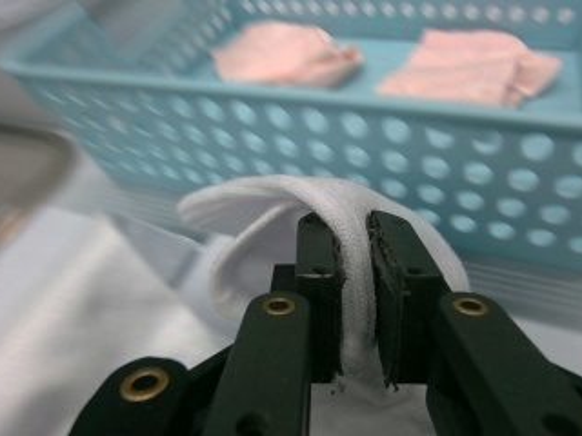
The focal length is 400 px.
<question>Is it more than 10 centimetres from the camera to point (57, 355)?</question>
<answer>Yes</answer>
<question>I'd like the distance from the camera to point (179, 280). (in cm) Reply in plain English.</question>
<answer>Point (179, 280) lies at roughly 19.7 centimetres from the camera.</answer>
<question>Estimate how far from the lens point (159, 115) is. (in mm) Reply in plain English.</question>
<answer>Point (159, 115) lies at roughly 179 millimetres from the camera.</answer>
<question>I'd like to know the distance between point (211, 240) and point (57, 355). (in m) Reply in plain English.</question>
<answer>In the real scene, point (211, 240) and point (57, 355) are separated by 0.085 metres, point to point.</answer>
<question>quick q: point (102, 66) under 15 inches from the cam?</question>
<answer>Yes</answer>
